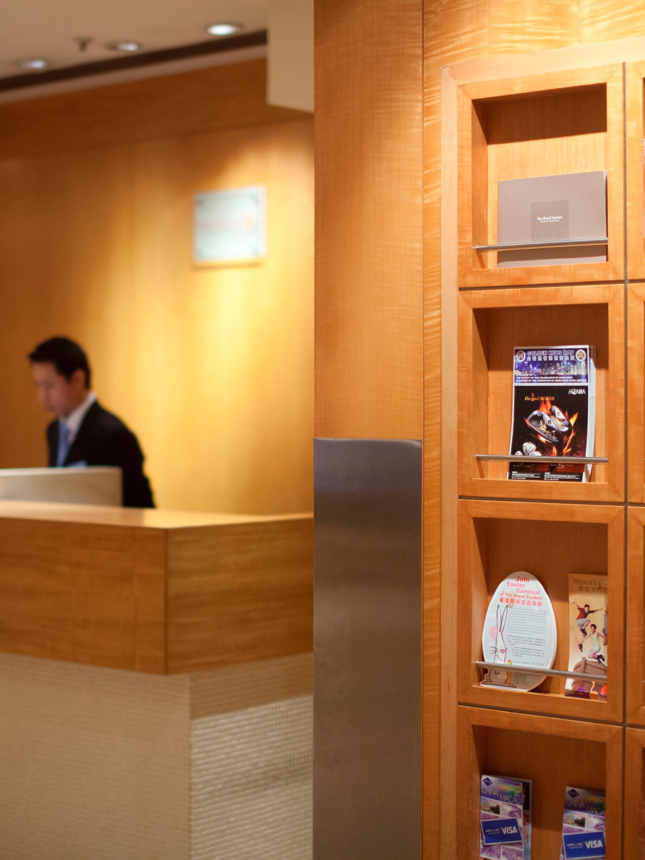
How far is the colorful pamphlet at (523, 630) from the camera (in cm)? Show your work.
Edges: (521, 571), (520, 691)
Physical span ≈ 22.9 cm
Apparent span = √((521 - 520)² + (691 - 571)²) = 120 px
Focal length ≈ 1050 px
Depth = focal length × physical span / apparent span = 1050 × 22.9 / 120 = 200.4 cm
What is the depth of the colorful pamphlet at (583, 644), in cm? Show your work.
Edges: (590, 574), (584, 697)
Physical span ≈ 23.2 cm
Apparent span = √((590 - 584)² + (697 - 574)²) = 123 px
Depth = focal length × physical span / apparent span = 1050 × 23.2 / 123 = 198.0 cm
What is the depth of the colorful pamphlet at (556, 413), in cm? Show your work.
Edges: (555, 346), (550, 480)
Physical span ≈ 24.8 cm
Apparent span = √((555 - 550)² + (480 - 346)²) = 134 px
Depth = focal length × physical span / apparent span = 1050 × 24.8 / 134 = 194.3 cm
